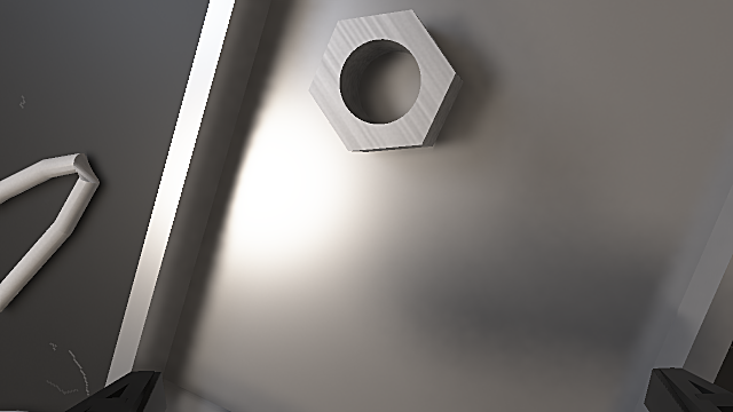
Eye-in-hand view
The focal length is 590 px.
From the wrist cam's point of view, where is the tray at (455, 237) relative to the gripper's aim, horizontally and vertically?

Right 1.8 cm, up 0.0 cm

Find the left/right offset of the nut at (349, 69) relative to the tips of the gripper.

Left 1.0 cm

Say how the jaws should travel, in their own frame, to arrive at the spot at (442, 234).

Right 1.4 cm, up 0.1 cm, forward 6.0 cm

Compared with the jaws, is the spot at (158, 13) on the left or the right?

Left

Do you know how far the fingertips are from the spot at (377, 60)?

9.1 cm

